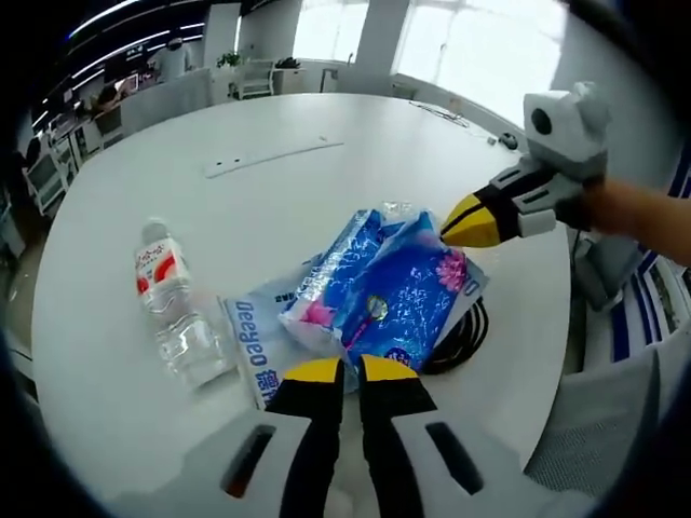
**Ranking pixel (233,386) and pixel (188,336) by distance from the camera, which comes out farther?
A) pixel (188,336)
B) pixel (233,386)**
B

**Which one is closer to the lens, pixel (167,301) or pixel (247,292), in this image?
A) pixel (167,301)
B) pixel (247,292)**
A

**Camera-to-pixel (301,248) range?
A) 0.587 m
B) 0.152 m
C) 0.374 m
D) 0.239 m**
D

**Is pixel (254,420) more distant from the camera than 0.13 m?
A) No
B) Yes**
A

**How much distance separates the camera from pixel (213,319)?
A) 0.148 m
B) 0.224 m**
A

